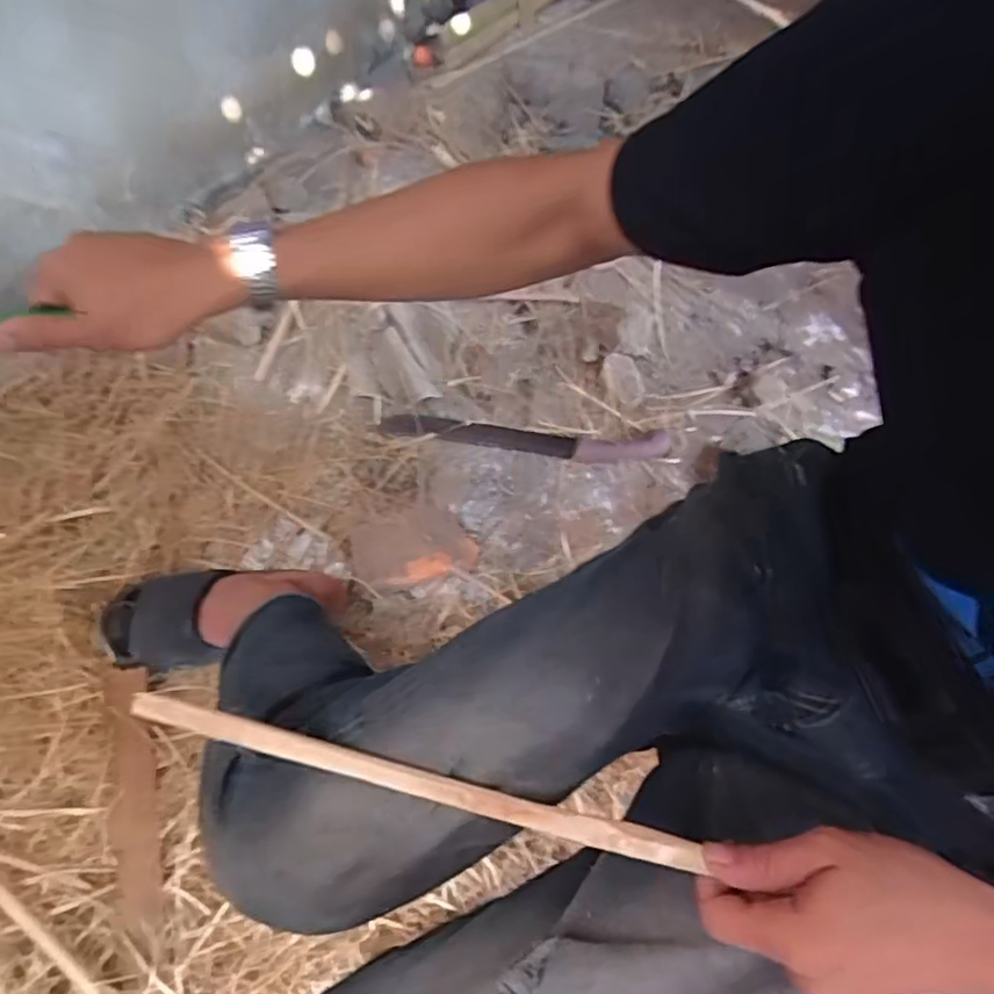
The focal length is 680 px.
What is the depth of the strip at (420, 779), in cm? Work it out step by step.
Edge pixels: (131, 704), (705, 859)
True size ≈ 31.6 cm
Apparent size = √((705 − 131)² + (859 − 704)²) = 595 px
Distance = focal length × true size / apparent size = 680 × 31.6 / 595 = 36.1 cm
